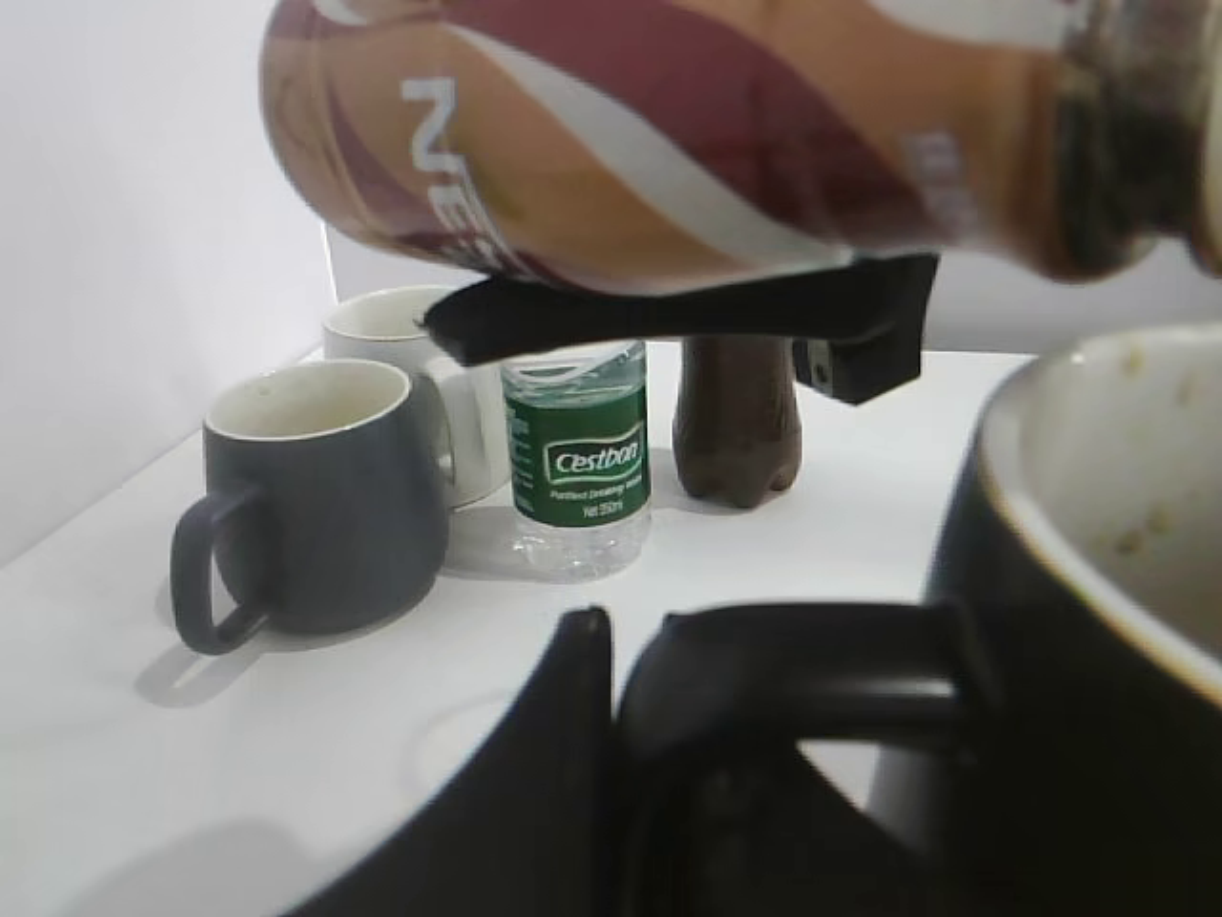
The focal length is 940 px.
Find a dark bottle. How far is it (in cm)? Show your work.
Pixel: (736, 415)
Endpoints: (674, 422), (799, 422)
Apparent size = 799 − 674 = 125 px
Physical size ≈ 5.6 cm
Distance from the camera = focal length × physical size ÷ apparent size = 940 × 5.6 ÷ 125 = 42.1 cm
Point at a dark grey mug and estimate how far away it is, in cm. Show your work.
Pixel: (319, 520)
Endpoints: (179, 524), (440, 476)
Apparent size = √((440 − 179)² + (524 − 476)²) = 265 px
Physical size ≈ 9.9 cm
Distance from the camera = focal length × physical size ÷ apparent size = 940 × 9.9 ÷ 265 = 35.1 cm
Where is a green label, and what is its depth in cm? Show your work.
Pixel: (579, 457)
Endpoints: (513, 465), (646, 454)
Apparent size = √((646 − 513)² + (465 − 454)²) = 133 px
Physical size ≈ 5.4 cm
Distance from the camera = focal length × physical size ÷ apparent size = 940 × 5.4 ÷ 133 = 38.2 cm
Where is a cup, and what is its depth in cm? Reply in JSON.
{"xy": [375, 325], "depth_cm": 44.6}
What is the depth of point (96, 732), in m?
0.319
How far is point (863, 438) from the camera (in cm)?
49.8
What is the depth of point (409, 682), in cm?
33.4
